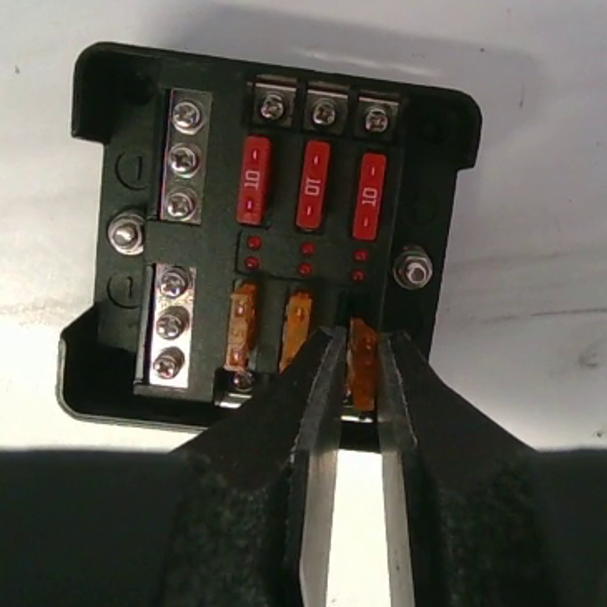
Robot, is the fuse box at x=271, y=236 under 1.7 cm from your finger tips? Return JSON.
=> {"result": false}
